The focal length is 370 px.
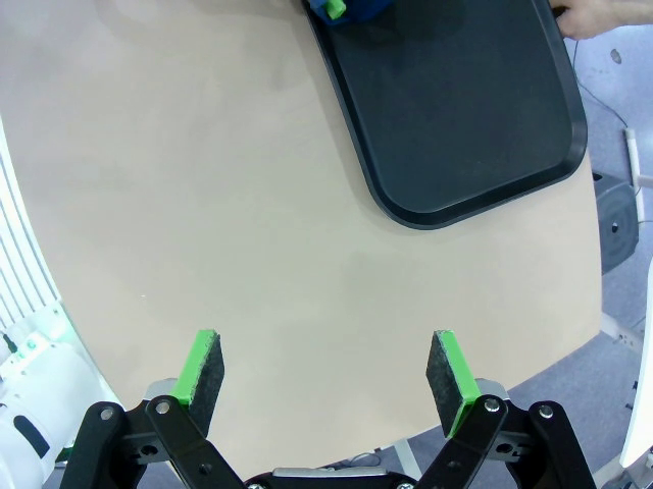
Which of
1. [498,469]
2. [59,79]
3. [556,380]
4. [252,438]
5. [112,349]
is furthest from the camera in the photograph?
[498,469]

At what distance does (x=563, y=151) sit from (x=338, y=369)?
0.340 metres

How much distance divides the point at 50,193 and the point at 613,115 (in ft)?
6.352

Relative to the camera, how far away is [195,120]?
0.292 m

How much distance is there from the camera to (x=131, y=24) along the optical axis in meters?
0.259

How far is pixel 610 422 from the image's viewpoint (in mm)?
1705

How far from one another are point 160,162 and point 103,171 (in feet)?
0.195

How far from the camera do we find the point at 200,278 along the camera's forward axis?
0.327 metres

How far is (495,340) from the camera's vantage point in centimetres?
38.4

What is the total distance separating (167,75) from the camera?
278 millimetres

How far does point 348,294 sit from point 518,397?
1.575 meters

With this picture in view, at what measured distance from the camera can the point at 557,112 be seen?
1.064 feet

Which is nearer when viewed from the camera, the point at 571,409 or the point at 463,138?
the point at 463,138

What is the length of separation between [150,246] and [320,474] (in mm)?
294

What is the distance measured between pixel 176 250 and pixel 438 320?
267 mm

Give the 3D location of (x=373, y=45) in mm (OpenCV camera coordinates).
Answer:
(41, -184, 290)

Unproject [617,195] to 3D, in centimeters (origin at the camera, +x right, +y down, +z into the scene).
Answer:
(89.3, -17.8, 87.6)

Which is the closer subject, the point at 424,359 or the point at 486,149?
the point at 486,149

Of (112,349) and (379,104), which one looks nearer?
(379,104)

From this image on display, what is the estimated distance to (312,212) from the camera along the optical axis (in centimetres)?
32.5

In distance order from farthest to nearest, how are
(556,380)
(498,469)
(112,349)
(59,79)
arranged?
(498,469), (556,380), (112,349), (59,79)

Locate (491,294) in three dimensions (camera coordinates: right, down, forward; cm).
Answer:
(17.5, 4.5, 36.8)

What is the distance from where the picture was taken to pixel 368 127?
1.012ft
